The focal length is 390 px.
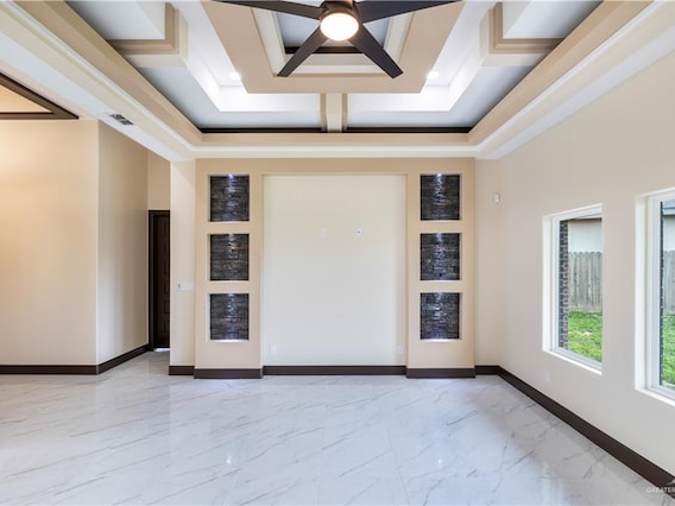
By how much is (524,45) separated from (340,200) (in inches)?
110

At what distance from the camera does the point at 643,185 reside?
2710mm

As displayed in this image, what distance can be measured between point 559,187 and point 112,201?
5.57 m

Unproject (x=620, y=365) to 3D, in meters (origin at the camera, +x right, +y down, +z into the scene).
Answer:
(2.13, 0.85, 2.93)

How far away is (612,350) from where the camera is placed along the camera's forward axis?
3028 millimetres

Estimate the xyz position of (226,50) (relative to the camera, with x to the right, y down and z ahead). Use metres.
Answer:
(-0.84, -1.53, 2.90)

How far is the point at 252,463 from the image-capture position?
114 inches

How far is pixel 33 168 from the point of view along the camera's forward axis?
199 inches

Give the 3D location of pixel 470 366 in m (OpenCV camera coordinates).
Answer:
(1.71, 1.47, 5.02)

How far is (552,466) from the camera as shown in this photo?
9.39 ft

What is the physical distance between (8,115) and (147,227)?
2272mm

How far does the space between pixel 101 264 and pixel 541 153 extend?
5.56 metres

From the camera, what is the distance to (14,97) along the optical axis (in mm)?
4503

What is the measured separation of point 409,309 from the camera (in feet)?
16.5

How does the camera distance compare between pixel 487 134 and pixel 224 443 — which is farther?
pixel 487 134

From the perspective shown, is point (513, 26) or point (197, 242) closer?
point (513, 26)

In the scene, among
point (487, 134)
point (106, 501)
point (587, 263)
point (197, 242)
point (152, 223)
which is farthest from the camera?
point (152, 223)

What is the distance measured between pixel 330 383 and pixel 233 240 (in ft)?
7.31

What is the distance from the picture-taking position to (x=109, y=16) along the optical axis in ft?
8.18

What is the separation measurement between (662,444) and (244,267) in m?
4.36

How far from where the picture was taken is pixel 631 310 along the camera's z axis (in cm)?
284

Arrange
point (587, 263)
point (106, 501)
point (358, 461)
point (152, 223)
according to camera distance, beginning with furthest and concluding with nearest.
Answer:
point (152, 223) > point (587, 263) > point (358, 461) > point (106, 501)

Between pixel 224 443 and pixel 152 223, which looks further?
pixel 152 223
